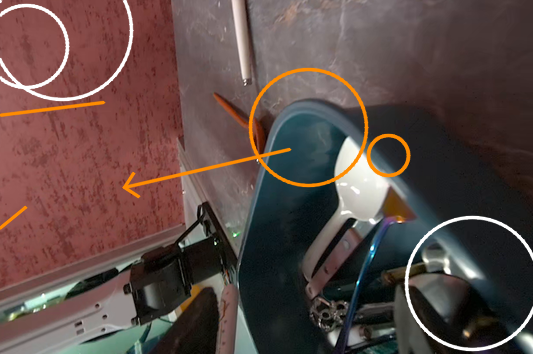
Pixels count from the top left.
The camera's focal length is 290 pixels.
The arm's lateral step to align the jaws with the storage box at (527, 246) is 2.7 in to the right.
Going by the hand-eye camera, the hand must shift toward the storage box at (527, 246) up.
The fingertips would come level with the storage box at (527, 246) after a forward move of 0.3 in.
